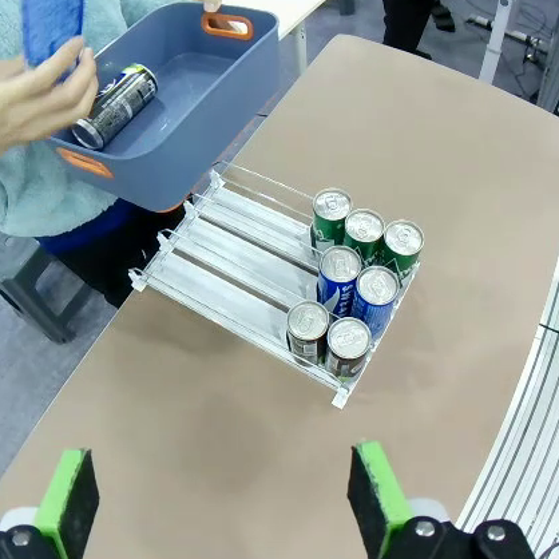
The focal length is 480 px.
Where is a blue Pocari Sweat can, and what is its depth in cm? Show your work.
Pixel: (339, 264)
Opposite edges: (319, 278), (355, 283)
Span in the image = sqrt((355 - 319)**2 + (283 - 278)**2) = 36 px
Real span ~ 4.5 cm
Distance = focal length * real span / span in the image = 480 * 4.5 / 36 = 60.0 cm
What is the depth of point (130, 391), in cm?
69.9
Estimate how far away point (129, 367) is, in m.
0.715
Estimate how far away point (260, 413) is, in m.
0.657
